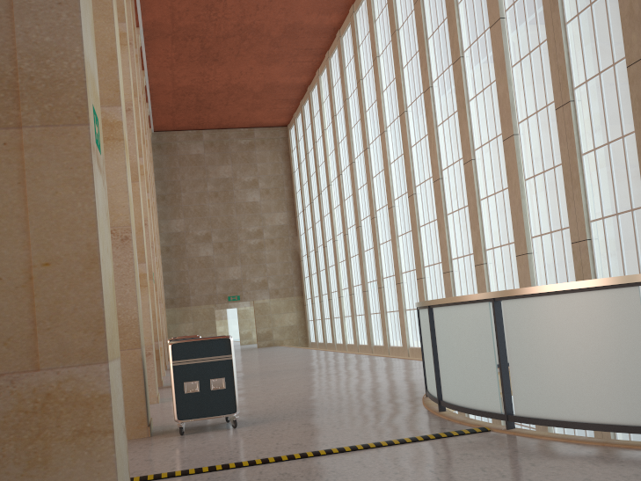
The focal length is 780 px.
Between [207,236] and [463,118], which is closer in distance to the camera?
[463,118]

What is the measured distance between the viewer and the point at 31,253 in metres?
6.74

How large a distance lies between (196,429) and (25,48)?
805cm

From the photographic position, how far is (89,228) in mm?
6823

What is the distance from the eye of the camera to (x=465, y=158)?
1035 inches

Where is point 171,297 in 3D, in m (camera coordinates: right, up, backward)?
(-11.31, -4.36, -59.81)

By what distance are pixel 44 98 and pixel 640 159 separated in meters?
13.4

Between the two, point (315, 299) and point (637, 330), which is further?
point (315, 299)

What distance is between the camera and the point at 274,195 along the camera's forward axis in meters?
62.2

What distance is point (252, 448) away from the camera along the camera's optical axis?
1051cm

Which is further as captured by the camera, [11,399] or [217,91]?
[217,91]

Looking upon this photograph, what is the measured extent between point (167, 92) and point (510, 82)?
33138 millimetres

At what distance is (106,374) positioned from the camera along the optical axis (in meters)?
6.71

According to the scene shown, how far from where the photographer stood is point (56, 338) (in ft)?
21.9

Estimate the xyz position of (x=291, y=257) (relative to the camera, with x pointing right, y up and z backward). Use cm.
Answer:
(-227, -133, -6182)

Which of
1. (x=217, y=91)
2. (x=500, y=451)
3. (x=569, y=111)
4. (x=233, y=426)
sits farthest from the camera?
(x=217, y=91)

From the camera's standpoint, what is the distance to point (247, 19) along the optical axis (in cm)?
4060

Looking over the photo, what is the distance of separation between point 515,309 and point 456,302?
140 centimetres

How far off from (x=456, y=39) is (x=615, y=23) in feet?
30.8

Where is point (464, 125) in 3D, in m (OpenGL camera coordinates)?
(4.88, 3.89, -26.16)

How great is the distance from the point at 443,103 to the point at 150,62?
75.6 ft

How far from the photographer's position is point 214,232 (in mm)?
60988

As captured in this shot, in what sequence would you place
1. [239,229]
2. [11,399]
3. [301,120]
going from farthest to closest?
1. [239,229]
2. [301,120]
3. [11,399]
